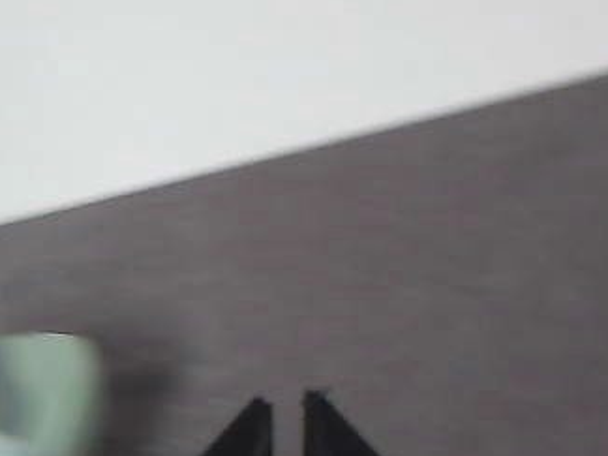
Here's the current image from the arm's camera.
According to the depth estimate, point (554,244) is 0.502 m from the camera.
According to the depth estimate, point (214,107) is 0.725 m from the camera.
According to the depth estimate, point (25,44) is 0.696 m from the camera.
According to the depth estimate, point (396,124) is 0.738 m from the camera.
